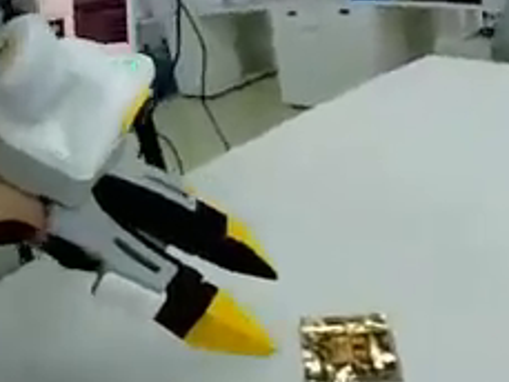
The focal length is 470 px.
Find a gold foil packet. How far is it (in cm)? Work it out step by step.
Position in the image: (350, 349)
Opposite edges: (303, 354), (394, 348)
Apparent size = sqrt((394 - 303)^2 + (354 - 348)^2) = 91 px
Physical size: about 6.2 cm
Distance = focal length * physical size / apparent size = 470 * 6.2 / 91 = 32.0 cm
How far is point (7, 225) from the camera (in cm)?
23.1
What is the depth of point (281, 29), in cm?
269.4
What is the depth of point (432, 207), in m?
0.432
